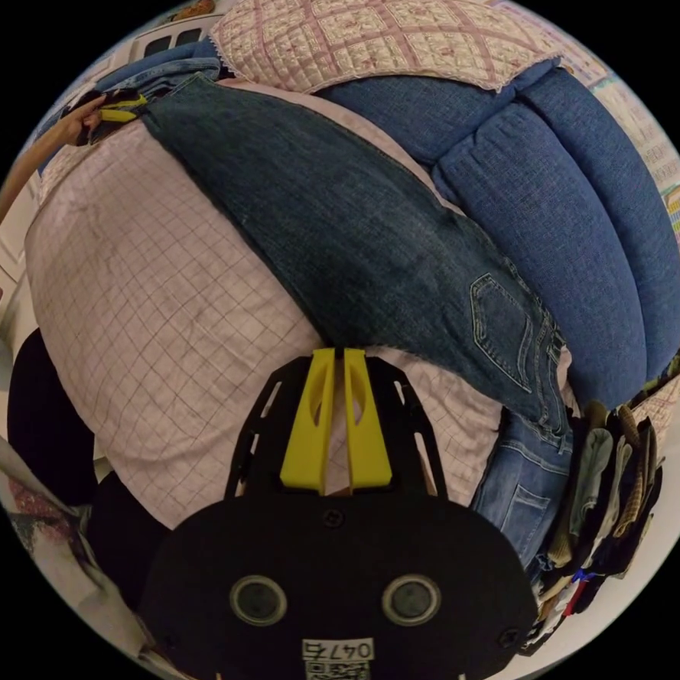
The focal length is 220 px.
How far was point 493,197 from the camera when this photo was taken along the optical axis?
410 mm

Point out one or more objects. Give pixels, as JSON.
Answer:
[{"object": "pink quilted cover", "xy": [378, 27]}, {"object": "dark blue jeans", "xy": [362, 242]}, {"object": "checked sheet", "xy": [156, 287]}]

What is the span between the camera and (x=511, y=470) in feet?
1.029

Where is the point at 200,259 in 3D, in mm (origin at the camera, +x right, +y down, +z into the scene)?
(-186, -108, 243)

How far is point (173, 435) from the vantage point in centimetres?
18.0

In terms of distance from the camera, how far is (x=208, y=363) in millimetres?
218

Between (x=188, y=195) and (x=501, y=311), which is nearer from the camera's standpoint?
(x=188, y=195)

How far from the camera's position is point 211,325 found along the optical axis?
230 mm

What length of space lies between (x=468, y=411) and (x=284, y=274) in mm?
395

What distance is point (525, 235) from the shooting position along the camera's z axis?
16.11 inches

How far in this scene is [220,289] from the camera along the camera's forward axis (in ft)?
0.805

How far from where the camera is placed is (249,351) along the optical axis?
0.240m

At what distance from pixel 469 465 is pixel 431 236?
458 mm

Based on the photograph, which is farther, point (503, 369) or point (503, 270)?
point (503, 270)

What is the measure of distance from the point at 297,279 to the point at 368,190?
0.830 feet

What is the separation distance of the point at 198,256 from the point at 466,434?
520 millimetres

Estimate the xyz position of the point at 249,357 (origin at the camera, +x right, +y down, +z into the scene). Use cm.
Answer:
(-10.5, 2.0, 23.9)

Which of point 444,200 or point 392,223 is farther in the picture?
point 444,200
